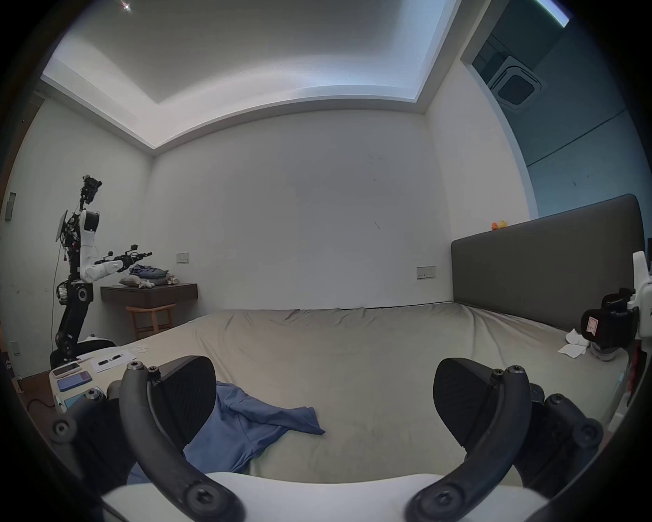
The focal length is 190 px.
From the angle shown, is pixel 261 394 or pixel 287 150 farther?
pixel 287 150

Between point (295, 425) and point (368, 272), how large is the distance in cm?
127.0

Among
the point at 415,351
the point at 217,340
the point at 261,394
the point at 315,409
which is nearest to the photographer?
the point at 315,409

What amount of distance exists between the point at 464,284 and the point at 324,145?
64.15 inches

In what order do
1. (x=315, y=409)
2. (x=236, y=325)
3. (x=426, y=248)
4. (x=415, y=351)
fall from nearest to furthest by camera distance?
(x=315, y=409) < (x=415, y=351) < (x=236, y=325) < (x=426, y=248)

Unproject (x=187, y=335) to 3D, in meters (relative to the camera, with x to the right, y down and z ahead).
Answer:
(-0.751, 0.402, 0.840)

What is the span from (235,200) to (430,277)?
5.871 ft

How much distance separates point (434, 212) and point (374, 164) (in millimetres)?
659

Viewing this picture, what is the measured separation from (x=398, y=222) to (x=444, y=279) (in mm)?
623

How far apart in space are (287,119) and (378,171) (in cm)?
103.4

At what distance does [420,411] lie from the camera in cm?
32.4

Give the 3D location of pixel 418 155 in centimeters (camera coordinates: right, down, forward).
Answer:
(84.9, -96.3, 149.6)

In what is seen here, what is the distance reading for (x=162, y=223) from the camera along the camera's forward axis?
1.60 meters

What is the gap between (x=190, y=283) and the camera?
1.56 m

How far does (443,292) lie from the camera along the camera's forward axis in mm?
1449

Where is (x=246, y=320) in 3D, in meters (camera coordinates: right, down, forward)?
(-0.531, 0.397, 1.197)

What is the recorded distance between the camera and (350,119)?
1.54m

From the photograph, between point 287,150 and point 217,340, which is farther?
point 287,150

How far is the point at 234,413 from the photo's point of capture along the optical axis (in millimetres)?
327

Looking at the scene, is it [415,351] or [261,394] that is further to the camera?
[415,351]

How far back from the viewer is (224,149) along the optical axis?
1.59 meters

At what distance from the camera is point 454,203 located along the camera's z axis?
1.36 metres

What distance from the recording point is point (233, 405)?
1.110 ft
